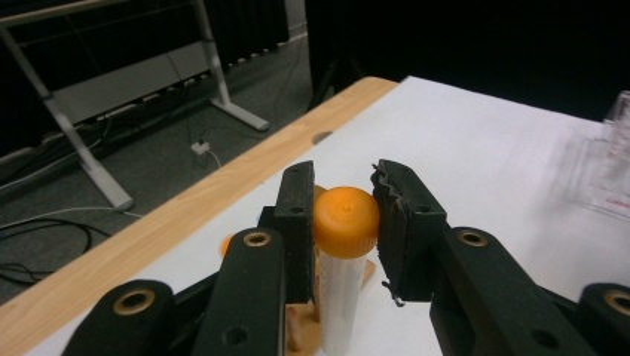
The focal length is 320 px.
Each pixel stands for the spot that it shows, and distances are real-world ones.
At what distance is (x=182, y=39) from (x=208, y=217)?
5.886ft

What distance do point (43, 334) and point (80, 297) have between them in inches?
1.61

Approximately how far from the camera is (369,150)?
0.47 meters

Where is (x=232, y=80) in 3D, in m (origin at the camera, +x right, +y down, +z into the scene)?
(-0.558, -0.664, 2.183)

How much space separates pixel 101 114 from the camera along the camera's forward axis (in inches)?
71.06

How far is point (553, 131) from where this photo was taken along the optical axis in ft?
1.57

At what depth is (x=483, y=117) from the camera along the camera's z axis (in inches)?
20.37

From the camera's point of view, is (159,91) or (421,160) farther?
(159,91)

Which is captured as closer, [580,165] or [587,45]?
[580,165]

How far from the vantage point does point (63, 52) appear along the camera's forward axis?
1.46 metres

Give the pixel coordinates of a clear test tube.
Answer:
(339,297)

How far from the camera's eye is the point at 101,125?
1.79 meters

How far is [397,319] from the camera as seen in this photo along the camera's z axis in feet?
0.93

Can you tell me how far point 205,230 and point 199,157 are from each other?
4.102 feet

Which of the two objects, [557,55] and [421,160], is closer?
[421,160]

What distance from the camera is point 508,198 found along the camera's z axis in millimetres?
383

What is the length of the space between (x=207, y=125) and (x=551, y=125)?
1605 mm

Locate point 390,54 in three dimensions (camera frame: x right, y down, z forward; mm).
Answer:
(309, -514, 1326)
